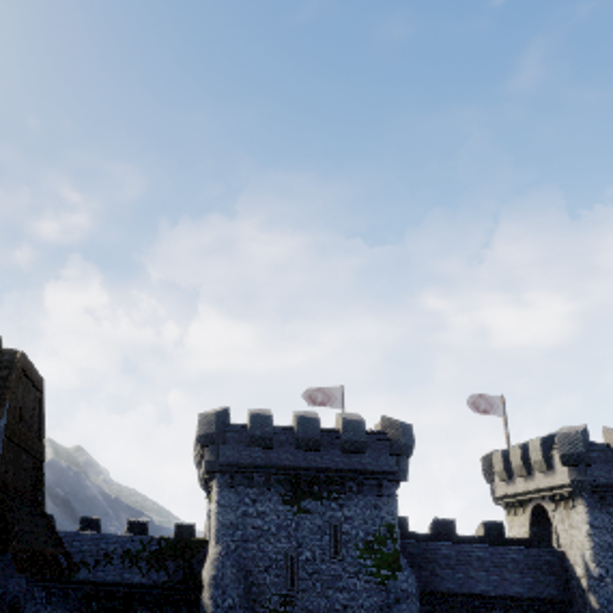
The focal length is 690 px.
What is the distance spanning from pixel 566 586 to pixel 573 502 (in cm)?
466

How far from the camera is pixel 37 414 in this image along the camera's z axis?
1723 cm

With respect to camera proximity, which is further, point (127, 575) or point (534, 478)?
point (534, 478)

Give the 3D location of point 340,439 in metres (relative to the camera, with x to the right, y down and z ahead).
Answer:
(1.49, 7.28, 39.42)

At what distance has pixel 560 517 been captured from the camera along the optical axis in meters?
43.9

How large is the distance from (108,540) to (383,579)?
1502cm

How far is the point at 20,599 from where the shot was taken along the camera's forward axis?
14998mm

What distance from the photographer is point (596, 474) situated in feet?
137

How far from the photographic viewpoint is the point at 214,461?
37967 mm

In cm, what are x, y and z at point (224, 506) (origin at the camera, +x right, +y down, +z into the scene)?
(-471, 1084, 3776)

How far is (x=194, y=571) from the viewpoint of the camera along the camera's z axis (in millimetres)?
38769

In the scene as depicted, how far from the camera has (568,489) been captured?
42334 millimetres

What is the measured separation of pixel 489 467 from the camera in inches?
2026

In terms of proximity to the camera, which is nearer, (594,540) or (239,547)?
(239,547)

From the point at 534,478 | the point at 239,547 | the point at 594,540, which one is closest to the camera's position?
the point at 239,547

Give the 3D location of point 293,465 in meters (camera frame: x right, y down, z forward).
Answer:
(-1.05, 8.65, 38.68)

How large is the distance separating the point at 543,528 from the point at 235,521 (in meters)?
20.6

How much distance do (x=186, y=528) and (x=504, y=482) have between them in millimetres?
21257

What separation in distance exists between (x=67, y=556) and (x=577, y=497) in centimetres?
3228

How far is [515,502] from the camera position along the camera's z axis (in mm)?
48987

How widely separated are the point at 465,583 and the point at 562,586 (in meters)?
5.31

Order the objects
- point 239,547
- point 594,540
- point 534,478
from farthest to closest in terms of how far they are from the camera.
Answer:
point 534,478 → point 594,540 → point 239,547
